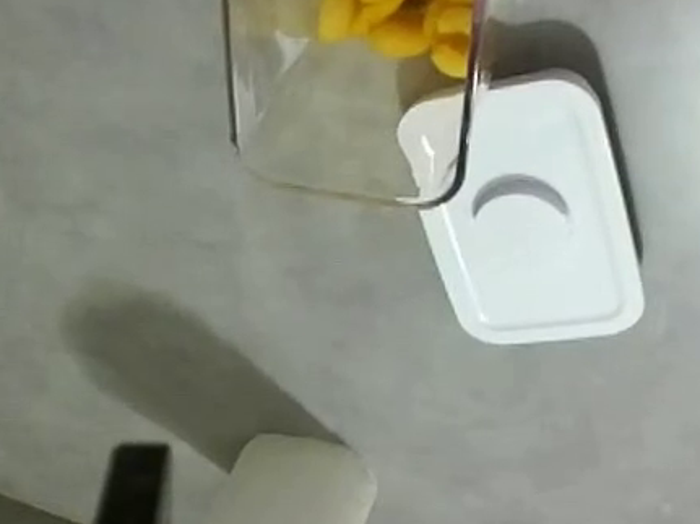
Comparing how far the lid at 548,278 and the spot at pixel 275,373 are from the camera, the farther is the spot at pixel 275,373.
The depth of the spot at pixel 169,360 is 85.0 cm.
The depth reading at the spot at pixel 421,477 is 85.0 cm.
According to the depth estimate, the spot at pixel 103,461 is 94.8 cm from the camera.
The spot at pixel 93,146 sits 74.7 cm from the camera.
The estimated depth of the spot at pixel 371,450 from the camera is 84.9 cm.
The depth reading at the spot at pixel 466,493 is 85.0 cm.
